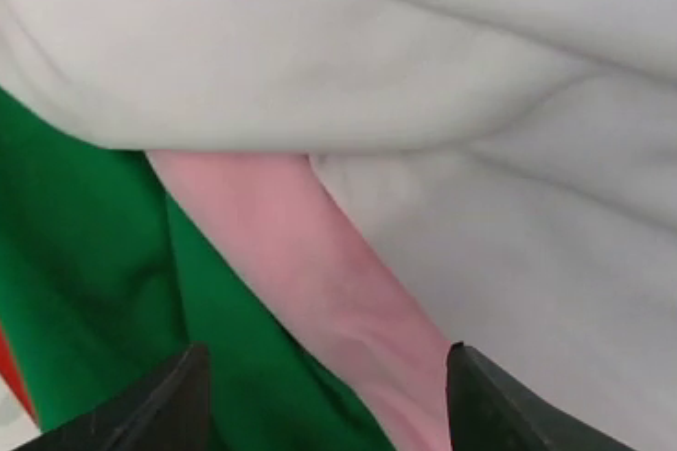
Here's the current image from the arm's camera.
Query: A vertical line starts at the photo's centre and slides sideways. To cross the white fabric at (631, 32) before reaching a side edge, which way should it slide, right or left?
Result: right
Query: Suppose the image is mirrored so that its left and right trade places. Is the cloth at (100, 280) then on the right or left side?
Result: right
